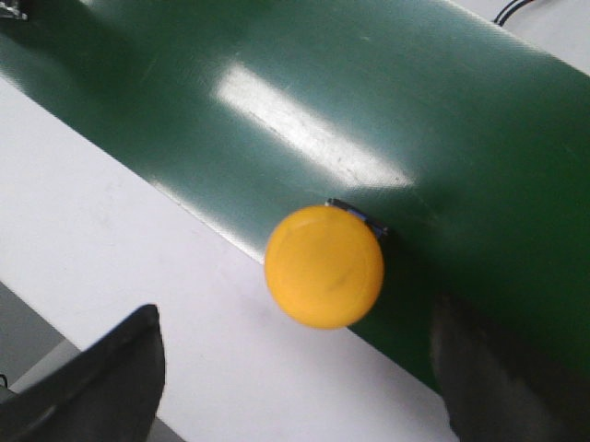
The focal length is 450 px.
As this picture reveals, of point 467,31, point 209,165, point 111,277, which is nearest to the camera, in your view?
point 467,31

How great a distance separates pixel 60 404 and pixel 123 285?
0.261m

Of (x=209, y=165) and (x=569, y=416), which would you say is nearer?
(x=569, y=416)

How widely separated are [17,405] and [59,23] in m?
0.235

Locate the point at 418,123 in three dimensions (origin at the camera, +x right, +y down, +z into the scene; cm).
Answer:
(5.7, -3.9, 20.6)

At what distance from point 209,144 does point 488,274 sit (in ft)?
0.474

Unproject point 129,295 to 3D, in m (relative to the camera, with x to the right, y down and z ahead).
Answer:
(-0.113, 0.059, 0.317)

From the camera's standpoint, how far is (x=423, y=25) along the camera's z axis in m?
0.205

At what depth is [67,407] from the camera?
0.071 meters

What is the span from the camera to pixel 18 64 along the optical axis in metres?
0.255

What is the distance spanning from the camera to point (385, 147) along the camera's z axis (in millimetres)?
209

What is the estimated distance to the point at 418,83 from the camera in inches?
8.11

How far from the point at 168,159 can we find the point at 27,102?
173 mm

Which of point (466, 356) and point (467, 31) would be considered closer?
point (466, 356)

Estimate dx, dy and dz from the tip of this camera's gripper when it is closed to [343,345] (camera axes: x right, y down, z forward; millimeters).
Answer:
(29, 53, 169)

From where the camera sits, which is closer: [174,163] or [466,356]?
[466,356]

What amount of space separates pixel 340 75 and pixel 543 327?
14.3 cm

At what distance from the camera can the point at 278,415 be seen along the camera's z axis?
0.295 metres

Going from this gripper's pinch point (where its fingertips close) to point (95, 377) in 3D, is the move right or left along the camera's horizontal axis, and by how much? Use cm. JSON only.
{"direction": "left", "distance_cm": 3.7}

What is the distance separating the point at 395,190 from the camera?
20.9cm

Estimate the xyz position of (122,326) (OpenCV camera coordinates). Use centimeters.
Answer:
(-3.6, 2.5, 9.7)

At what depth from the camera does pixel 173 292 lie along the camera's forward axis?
0.310m

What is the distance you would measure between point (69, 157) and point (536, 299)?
304mm

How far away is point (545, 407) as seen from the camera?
6.7cm

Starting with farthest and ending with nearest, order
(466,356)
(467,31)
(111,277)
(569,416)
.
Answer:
1. (111,277)
2. (467,31)
3. (466,356)
4. (569,416)

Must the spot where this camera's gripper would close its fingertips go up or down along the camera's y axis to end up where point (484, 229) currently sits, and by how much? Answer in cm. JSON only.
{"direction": "up", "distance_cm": 2.3}

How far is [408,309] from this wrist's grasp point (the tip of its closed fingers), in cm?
10.5
